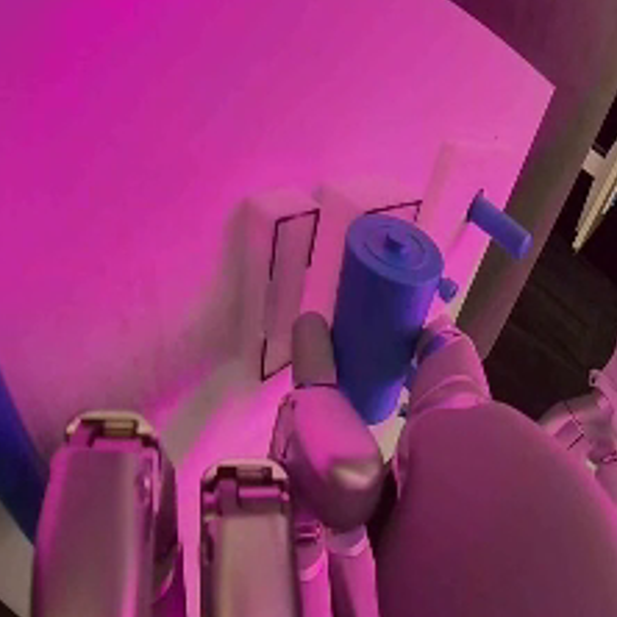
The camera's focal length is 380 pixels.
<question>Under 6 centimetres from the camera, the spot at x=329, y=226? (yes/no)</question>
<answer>no</answer>
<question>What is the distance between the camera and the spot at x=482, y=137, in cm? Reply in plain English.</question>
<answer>Seen from the camera, the spot at x=482, y=137 lies at a depth of 20.4 centimetres.</answer>
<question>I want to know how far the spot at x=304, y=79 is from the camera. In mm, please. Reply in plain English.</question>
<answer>The spot at x=304, y=79 sits 110 millimetres from the camera.</answer>
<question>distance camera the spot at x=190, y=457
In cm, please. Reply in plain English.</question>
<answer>The spot at x=190, y=457 is at a depth of 14.5 centimetres.</answer>
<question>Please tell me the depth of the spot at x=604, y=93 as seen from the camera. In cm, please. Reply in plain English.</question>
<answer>From where the picture was taken, the spot at x=604, y=93 is about 39.2 centimetres away.</answer>
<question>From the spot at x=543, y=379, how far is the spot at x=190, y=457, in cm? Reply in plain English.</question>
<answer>The distance from the spot at x=543, y=379 to the spot at x=190, y=457 is 126.9 centimetres.</answer>
